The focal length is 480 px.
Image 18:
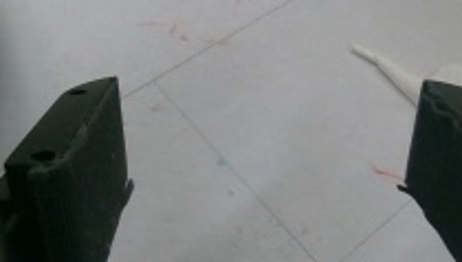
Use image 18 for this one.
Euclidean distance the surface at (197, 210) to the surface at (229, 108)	4.1 cm
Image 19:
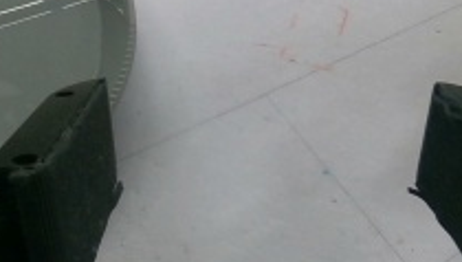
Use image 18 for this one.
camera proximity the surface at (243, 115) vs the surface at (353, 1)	the surface at (243, 115)
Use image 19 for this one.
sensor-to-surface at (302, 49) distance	21.9 cm
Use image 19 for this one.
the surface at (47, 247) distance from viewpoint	7.9 cm
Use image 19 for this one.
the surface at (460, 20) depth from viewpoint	23.5 cm
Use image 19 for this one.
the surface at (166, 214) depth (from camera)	16.8 cm
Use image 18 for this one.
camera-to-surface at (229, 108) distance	17.5 cm
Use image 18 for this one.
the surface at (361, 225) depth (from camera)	15.1 cm
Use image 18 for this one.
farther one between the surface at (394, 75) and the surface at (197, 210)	the surface at (394, 75)
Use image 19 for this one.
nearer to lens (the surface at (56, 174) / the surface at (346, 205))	the surface at (56, 174)
